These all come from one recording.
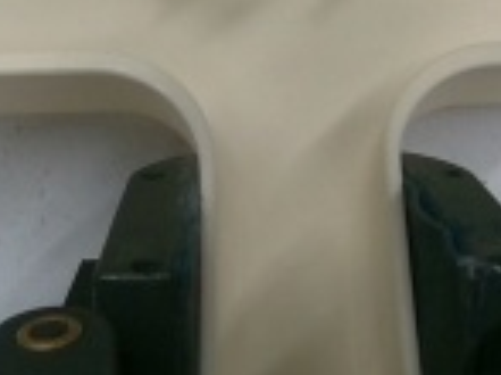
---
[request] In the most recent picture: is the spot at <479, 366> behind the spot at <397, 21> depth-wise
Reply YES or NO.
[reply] NO
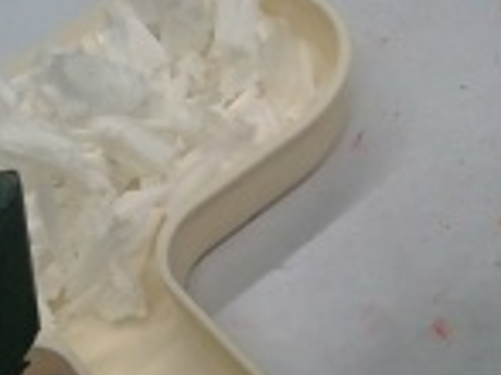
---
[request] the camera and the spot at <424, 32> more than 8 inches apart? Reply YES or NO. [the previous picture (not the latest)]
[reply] NO
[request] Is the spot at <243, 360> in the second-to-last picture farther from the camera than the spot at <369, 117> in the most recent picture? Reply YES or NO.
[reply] NO
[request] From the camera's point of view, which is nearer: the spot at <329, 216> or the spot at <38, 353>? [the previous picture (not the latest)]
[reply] the spot at <38, 353>
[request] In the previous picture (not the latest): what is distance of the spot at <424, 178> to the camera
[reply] 3.7 inches
